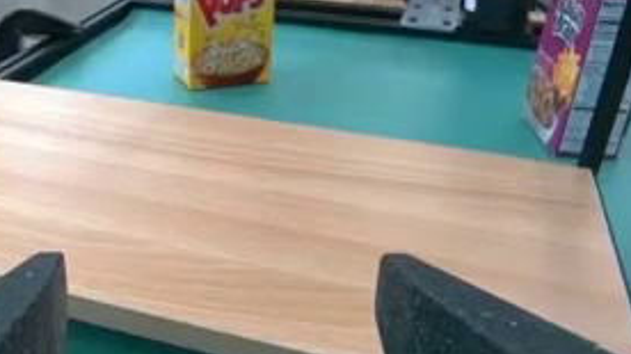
The depth of the plank at (x=174, y=229) is 0.335 metres.
The depth of the spot at pixel (x=275, y=268) is 0.317 metres.
The depth of the spot at pixel (x=172, y=186) is 0.368 metres.
The depth of the spot at pixel (x=570, y=270) is 0.341 metres.
The depth of the spot at pixel (x=549, y=282) is 0.332 metres.
